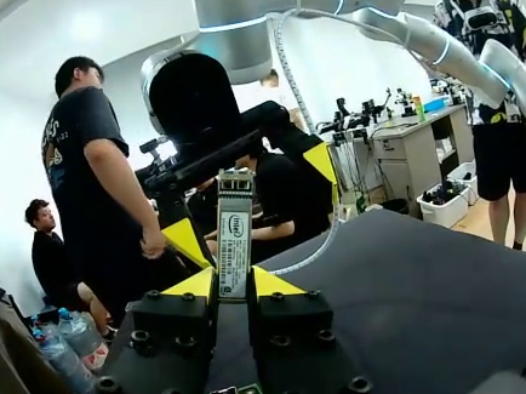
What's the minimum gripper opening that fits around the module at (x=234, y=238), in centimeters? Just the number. 1.4
